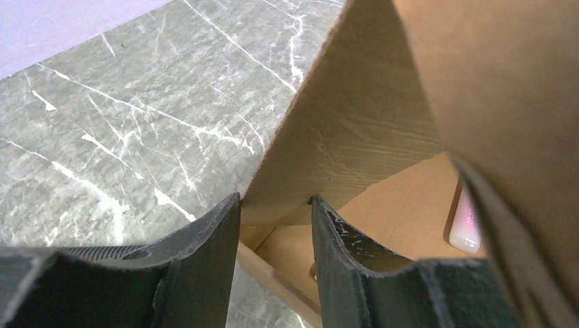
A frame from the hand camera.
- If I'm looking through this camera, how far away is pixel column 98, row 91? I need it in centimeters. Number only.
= 35.3
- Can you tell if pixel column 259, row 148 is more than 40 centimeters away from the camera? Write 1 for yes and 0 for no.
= 0
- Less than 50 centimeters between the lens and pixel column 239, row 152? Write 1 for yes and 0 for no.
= 1
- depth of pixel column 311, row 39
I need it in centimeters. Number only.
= 43.9
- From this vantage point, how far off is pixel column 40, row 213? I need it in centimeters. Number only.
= 25.8
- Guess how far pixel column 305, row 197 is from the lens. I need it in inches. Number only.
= 6.5
